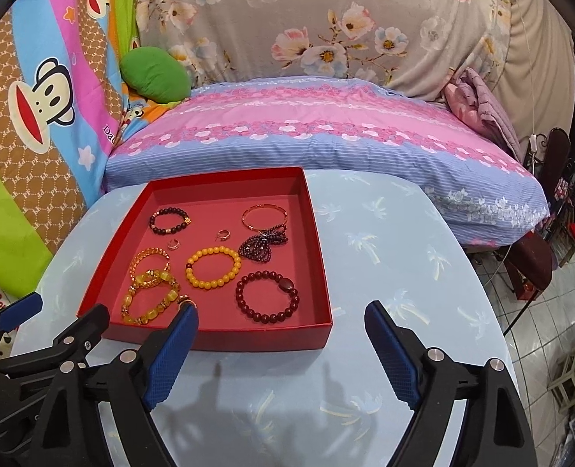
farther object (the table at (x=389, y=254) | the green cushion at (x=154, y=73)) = green cushion
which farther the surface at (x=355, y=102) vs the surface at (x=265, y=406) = surface at (x=355, y=102)
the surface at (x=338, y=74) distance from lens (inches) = 38.1
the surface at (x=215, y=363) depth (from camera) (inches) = 7.2
